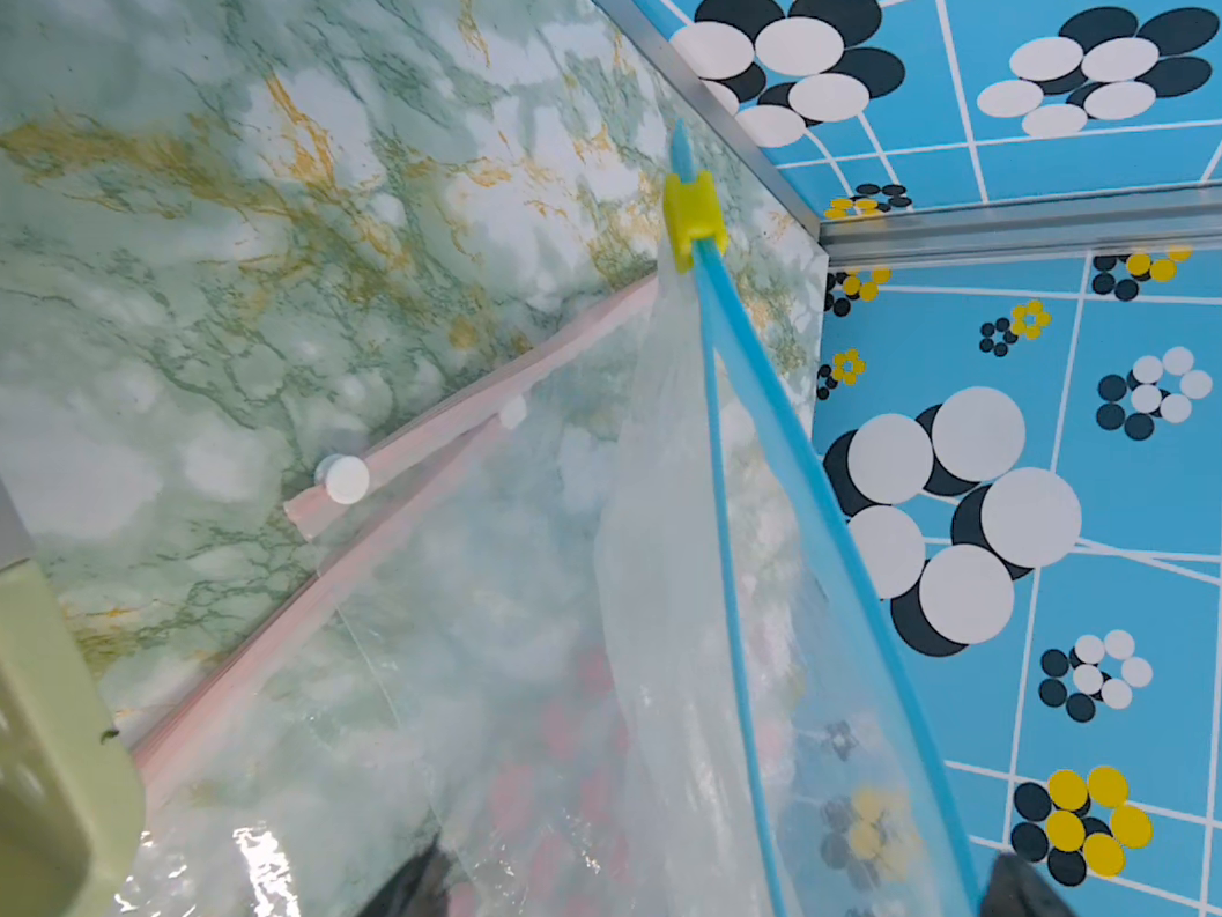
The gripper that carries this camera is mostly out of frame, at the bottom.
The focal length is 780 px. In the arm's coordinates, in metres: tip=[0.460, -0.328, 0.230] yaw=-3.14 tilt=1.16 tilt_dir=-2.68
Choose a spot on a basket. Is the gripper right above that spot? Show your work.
Basket: at (12, 717)
Spot straight below the gripper: (121, 722)
Error right in the image ~ -0.014 m
Error up in the image ~ 0.004 m
Image right, in the arm's axes = (cos(yaw), sin(yaw)) = (cos(-3.14), sin(-3.14)) = (-1.000, -0.002)
Image up, in the arm's axes = (-sin(yaw), cos(yaw)) = (0.002, -1.000)
Move = error right * image right + error up * image up = -0.014 * (-1.000, -0.002) + 0.004 * (0.002, -1.000) = (0.014, -0.004) m
New position = tip + move = (0.460, -0.328) + (0.014, -0.004) = (0.474, -0.332) m
Length of the move = sqrt(0.014**2 + (-0.004)**2) = 0.015 m
Lined up (within 0.02 m)? 0.015 < 0.02, so yes
